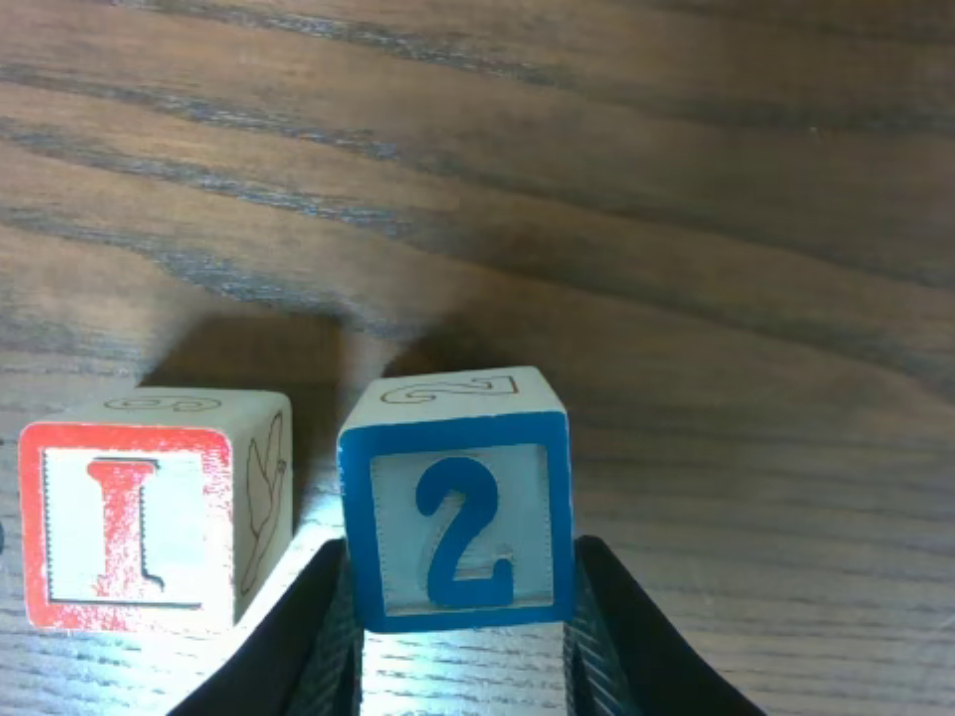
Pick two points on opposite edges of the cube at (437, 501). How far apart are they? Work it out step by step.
Physical span: about 2.9 cm
Edge pixels: (344, 509), (570, 491)
Span in the image = sqrt((570 - 344)^2 + (509 - 491)^2) = 227 px
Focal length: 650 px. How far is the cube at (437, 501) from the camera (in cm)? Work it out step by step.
Depth = focal length * physical span / span in the image = 650 * 2.9 / 227 = 8.3 cm
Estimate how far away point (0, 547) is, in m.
0.121
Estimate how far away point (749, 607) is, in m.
0.118
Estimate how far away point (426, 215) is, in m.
0.112
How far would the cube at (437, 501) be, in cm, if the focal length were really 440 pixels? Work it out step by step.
Depth = focal length * physical span / span in the image = 440 * 2.9 / 227 = 5.6 cm
